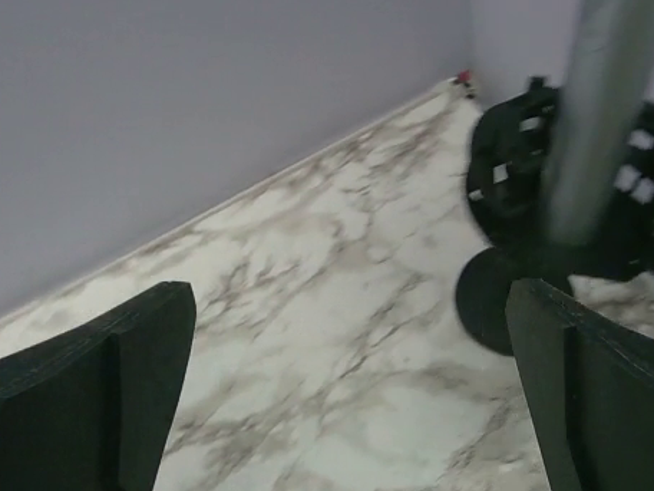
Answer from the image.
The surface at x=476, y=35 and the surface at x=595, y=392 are 0.620 m apart.
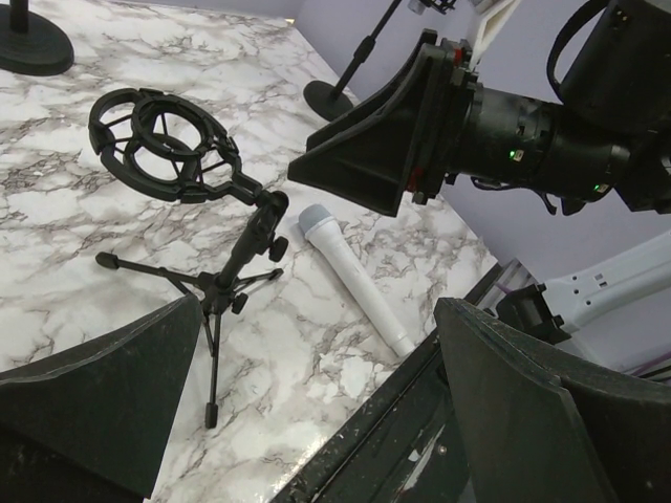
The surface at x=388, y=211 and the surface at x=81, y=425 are 0.220 m apart.
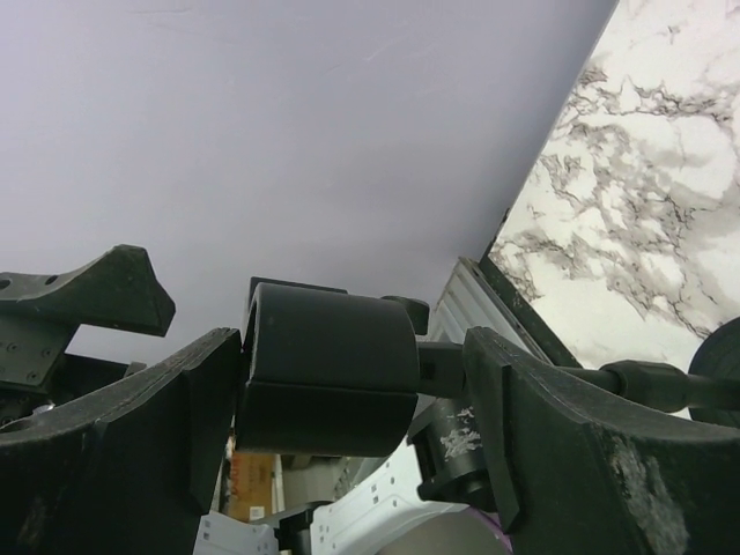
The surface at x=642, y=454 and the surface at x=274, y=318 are 0.082 m apart.
